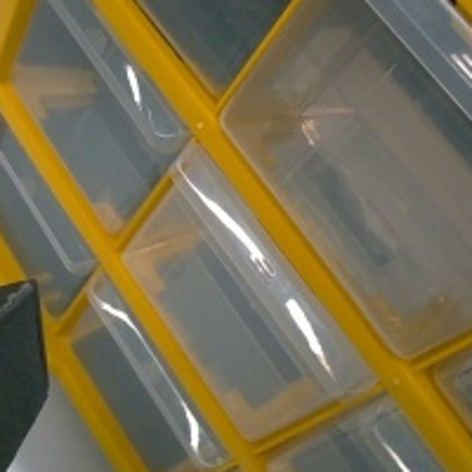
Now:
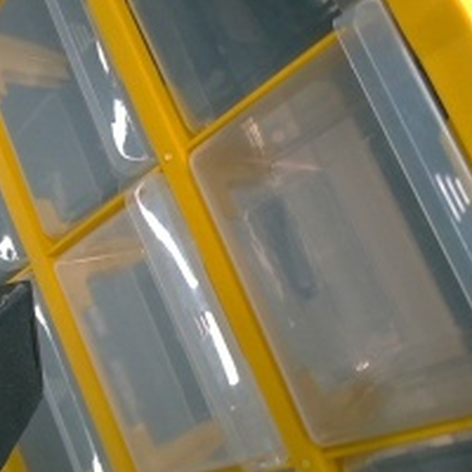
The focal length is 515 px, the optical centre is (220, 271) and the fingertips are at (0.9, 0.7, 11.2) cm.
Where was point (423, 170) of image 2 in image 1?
[437, 54]
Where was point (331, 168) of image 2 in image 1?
[364, 109]
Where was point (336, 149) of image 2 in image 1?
[362, 87]
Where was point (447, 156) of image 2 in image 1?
[460, 36]
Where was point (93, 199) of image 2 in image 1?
[141, 190]
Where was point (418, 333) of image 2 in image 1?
out of view
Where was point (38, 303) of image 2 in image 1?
[115, 295]
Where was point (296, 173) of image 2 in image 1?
[329, 119]
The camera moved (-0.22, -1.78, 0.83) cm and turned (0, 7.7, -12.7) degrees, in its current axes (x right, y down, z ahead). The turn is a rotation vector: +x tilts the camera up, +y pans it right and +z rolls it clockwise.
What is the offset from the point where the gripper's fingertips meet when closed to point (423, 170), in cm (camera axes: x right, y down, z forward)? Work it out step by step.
In image 1: (437, 54)
Lens distortion: small
Without the rotation = (437, 54) rotated by (0, -7.7, 12.7) degrees = (399, 108)
Disparity in y = 108 − 170 = -62 px
Pixels from centre = 108 − 271 = -163 px
Depth = (focal length × move down − pixels from centre × move ahead) / disparity = (515 × (-1.78) − (-163) × 0.83) / (-62) = (-916.7 − (-135.29)) / (-62) = -781.41 / (-62) = 12.6 cm
Right of the camera = (x − centre x) × depth / focal length = (423 − 220) × 12.6 / 515 = 5.0 cm
Down from the camera = (y − centre y) × depth / focal length = (170 − 271) × 12.6 / 515 = -2.5 cm
Offset = (right, down, depth) − fingertips = (5.0, -2.5, 12.6) − (0.9, 0.7, 11.2) = (4.1, -3.2, 1.4) cm
If I closed now, would that point be between the fingertips? no
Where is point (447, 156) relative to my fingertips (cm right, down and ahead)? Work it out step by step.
In image 1: (460, 36)
Lens distortion: small
Without the rotation = (460, 36) rotated by (0, -7.7, 12.7) degrees = (423, 97)
Disparity in y = 97 − 156 = -59 px
Pixels from centre = 97 − 271 = -174 px
Depth = (focal length × move down − pixels from centre × move ahead) / disparity = (515 × (-1.78) − (-174) × 0.83) / (-59) = (-916.7 − (-144.42)) / (-59) = -772.28 / (-59) = 13.1 cm
Right of the camera = (x − centre x) × depth / focal length = (447 − 220) × 13.1 / 515 = 5.8 cm
Down from the camera = (y − centre y) × depth / focal length = (156 − 271) × 13.1 / 515 = -2.9 cm
Offset = (right, down, depth) − fingertips = (5.8, -2.9, 13.1) − (0.9, 0.7, 11.2) = (4.9, -3.6, 1.9) cm
If I closed now, would that point be between the fingertips? no
